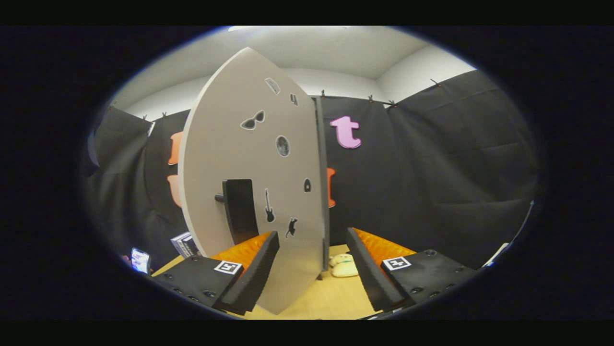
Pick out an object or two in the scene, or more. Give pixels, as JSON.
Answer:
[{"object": "guitar", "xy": [268, 208]}, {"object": "round moon-like disc", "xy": [283, 145]}, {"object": "dark upright handle", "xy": [239, 210]}, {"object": "cat", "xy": [291, 227]}, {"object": "pale grey cabinet door", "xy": [249, 158]}, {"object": "small lit screen", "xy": [140, 260]}]

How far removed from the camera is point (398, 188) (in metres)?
1.002

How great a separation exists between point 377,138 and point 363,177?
0.340m

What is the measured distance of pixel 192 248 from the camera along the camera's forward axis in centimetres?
61.0

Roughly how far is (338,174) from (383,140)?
0.451 meters

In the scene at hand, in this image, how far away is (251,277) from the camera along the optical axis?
73 mm

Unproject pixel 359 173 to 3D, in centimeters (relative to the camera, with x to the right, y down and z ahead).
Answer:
(31.4, -4.5, 97.6)

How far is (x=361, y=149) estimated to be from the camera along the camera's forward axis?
98.6 cm

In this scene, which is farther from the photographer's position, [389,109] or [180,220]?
[389,109]

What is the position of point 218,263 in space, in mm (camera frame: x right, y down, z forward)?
(-60, 62, 75)

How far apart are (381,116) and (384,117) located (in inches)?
1.01

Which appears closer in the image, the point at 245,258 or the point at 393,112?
the point at 245,258

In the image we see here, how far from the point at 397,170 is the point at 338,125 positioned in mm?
552

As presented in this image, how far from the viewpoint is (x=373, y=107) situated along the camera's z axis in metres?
1.013

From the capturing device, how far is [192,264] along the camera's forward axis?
0.064 meters

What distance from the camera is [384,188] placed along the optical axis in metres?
0.987

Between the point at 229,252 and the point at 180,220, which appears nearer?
the point at 229,252

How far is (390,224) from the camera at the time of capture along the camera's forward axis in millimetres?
979
